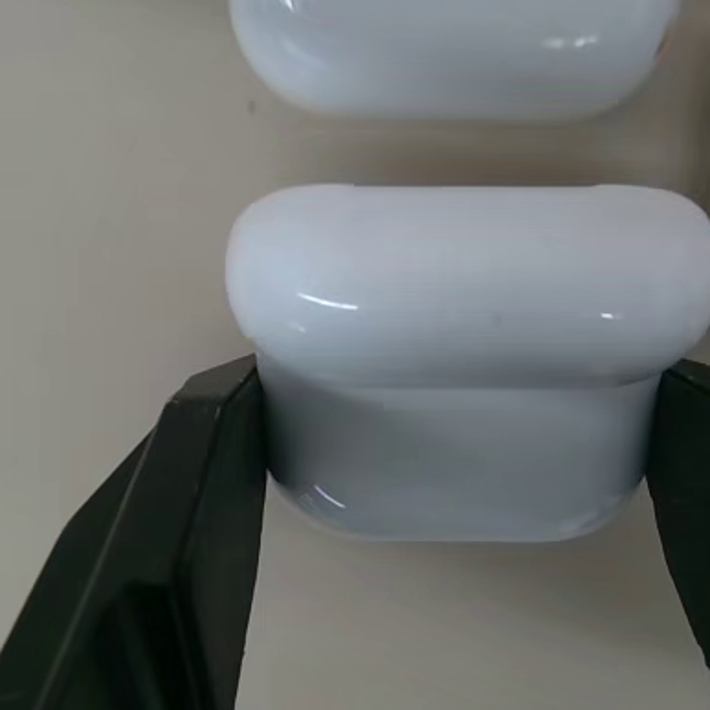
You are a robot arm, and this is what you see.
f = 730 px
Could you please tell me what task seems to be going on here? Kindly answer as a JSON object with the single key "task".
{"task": "gripping a rounded, glossy object between two gripper fingers"}
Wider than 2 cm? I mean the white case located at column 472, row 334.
yes
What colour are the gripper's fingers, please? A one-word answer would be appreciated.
Black
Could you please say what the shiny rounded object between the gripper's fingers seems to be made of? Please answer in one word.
Plastic
